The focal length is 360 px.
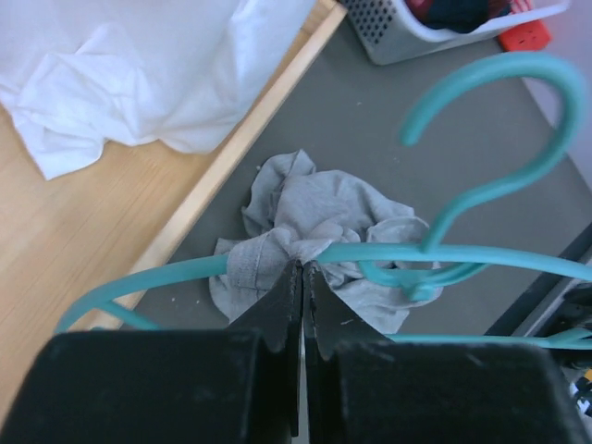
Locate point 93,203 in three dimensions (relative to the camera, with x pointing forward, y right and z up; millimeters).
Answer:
(307, -177, 16)

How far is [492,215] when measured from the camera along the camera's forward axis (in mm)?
497

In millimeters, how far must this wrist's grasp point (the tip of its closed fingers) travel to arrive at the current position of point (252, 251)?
23

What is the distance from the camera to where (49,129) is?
0.297m

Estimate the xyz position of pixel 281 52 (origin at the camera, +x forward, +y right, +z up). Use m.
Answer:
(0.201, -0.011, 0.095)

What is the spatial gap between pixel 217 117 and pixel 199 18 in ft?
0.218

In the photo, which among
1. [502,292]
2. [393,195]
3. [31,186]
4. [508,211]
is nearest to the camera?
[31,186]

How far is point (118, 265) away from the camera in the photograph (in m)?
0.303

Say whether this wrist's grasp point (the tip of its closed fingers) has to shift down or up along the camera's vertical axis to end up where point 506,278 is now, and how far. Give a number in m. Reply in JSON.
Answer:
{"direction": "down", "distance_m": 0.056}

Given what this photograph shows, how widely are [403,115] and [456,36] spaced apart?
11.1 cm

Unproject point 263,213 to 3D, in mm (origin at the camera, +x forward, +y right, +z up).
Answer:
(370, -38, 10)

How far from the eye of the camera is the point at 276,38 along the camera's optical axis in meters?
0.189

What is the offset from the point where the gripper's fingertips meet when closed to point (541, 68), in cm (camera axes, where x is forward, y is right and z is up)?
(-5.4, 6.3, 6.0)

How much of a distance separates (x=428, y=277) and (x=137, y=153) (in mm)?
280

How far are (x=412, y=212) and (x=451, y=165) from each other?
0.474 feet

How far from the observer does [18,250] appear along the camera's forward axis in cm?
27.9

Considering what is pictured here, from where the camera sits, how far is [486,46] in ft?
1.937

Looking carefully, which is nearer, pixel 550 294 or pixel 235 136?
pixel 235 136

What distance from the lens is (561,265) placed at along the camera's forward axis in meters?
0.173

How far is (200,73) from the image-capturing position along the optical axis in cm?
22.3

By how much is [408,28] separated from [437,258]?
318mm

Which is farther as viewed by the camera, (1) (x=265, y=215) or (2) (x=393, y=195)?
(2) (x=393, y=195)

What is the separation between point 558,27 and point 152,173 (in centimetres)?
67.6

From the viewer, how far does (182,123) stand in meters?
0.269

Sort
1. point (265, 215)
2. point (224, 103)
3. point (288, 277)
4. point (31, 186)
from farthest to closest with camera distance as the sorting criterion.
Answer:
point (265, 215) > point (31, 186) > point (224, 103) > point (288, 277)

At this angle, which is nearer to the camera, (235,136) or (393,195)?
(235,136)

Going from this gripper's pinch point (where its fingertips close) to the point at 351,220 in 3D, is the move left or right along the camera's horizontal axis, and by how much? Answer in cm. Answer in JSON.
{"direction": "right", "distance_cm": 4.9}
